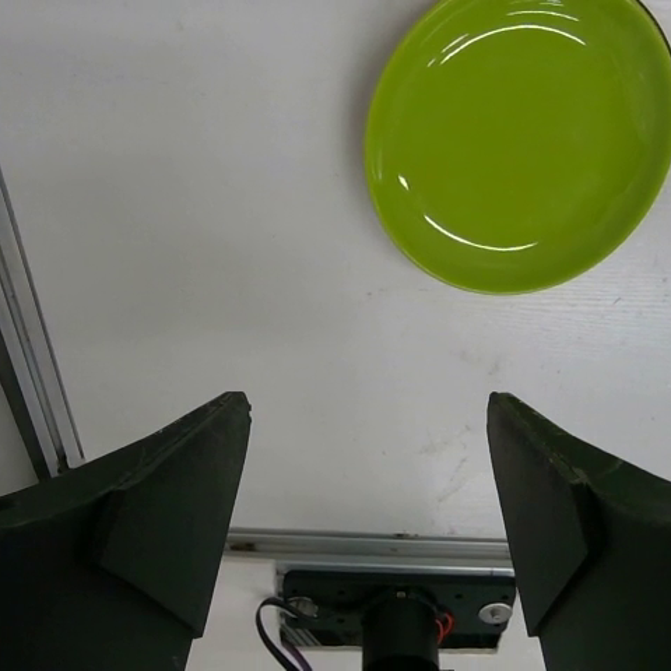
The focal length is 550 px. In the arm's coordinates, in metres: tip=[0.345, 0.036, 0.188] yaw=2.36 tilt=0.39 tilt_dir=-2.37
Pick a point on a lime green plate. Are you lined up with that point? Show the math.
Lime green plate: at (523, 126)
Where the gripper would land: (373, 221)
Gap right in the picture ≈ 0.075 m
Gap up in the picture ≈ 0.051 m
Picture right, in the arm's axes = (cos(yaw), sin(yaw)) = (cos(2.36), sin(2.36)) = (-0.710, 0.704)
Picture up, in the arm's axes = (-sin(yaw), cos(yaw)) = (-0.704, -0.710)
Move = gap right × picture right + gap up × picture up = 0.075 × (-0.710, 0.704) + 0.051 × (-0.704, -0.710) = (-0.089, 0.017) m
Goal = tip + move = (0.345, 0.036) + (-0.089, 0.017) = (0.256, 0.053) m
Length of the move = √((-0.089)² + 0.017²) = 0.091 m
Lined up (within 0.02 m)? 0.091 ≥ 0.02, so no
